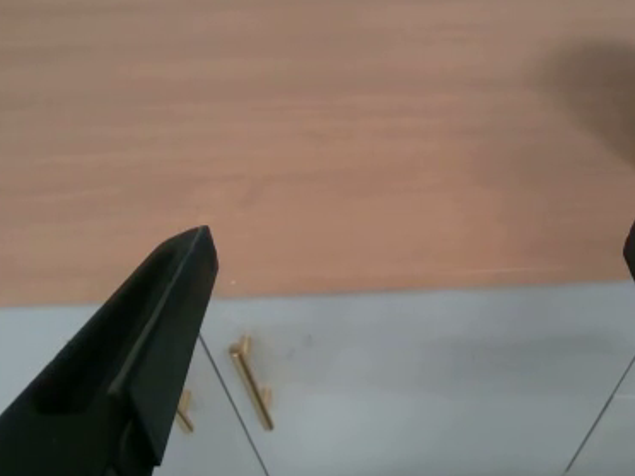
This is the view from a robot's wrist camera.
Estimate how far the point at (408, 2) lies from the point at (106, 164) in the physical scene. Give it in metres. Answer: 0.440 metres
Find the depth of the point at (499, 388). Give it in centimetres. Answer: 54.9 centimetres
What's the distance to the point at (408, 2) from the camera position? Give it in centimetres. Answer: 72.0 centimetres
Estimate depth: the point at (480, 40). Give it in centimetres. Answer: 63.7 centimetres
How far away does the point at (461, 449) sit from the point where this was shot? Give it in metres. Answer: 0.690 metres
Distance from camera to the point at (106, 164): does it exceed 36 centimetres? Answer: yes
